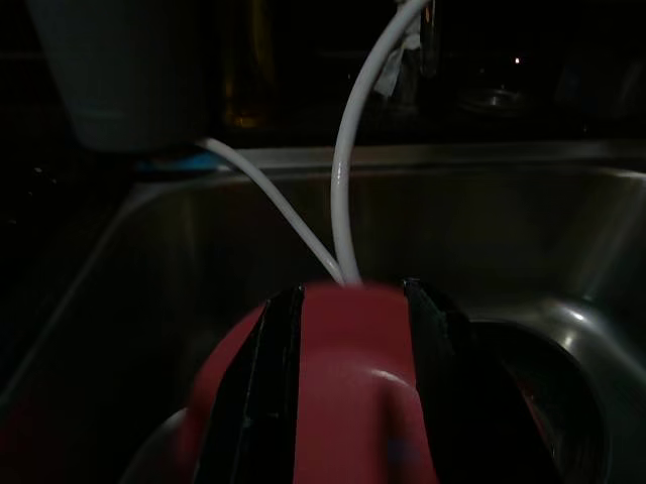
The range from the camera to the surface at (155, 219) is 0.314 meters.
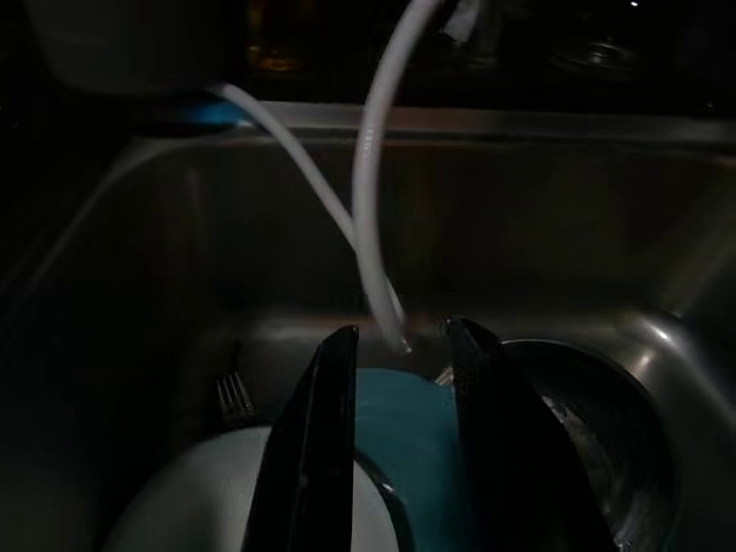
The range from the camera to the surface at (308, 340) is 0.376 meters.
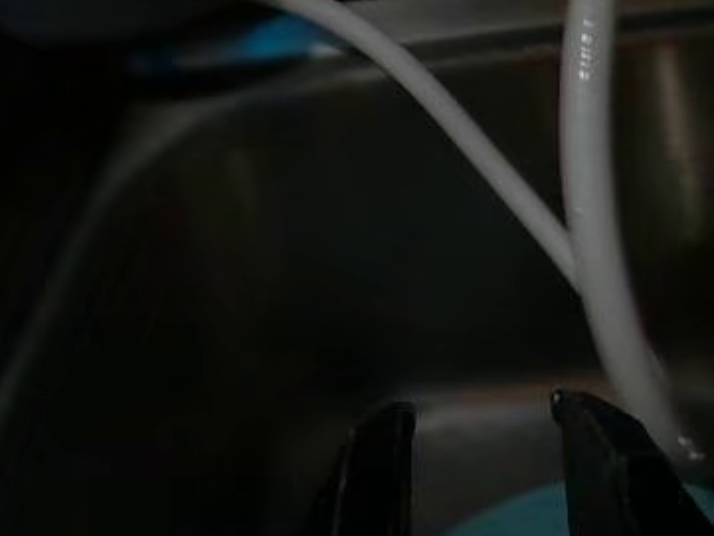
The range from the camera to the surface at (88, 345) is 0.234 meters.
